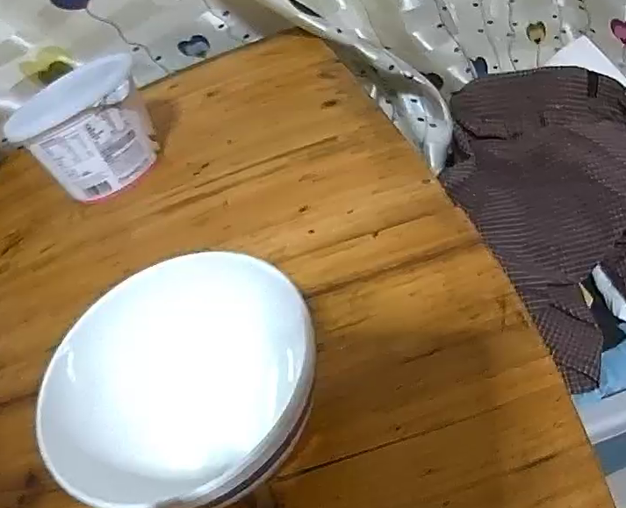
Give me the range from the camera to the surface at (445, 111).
639 millimetres or so.
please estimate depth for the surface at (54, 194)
Estimated at 466 millimetres.
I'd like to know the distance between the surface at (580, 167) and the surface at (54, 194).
I'd say 545 millimetres.
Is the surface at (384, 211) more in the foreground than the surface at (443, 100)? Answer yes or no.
yes
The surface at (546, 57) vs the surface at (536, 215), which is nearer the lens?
The surface at (536, 215), by the look of it.
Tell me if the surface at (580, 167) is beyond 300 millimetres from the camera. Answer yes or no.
yes
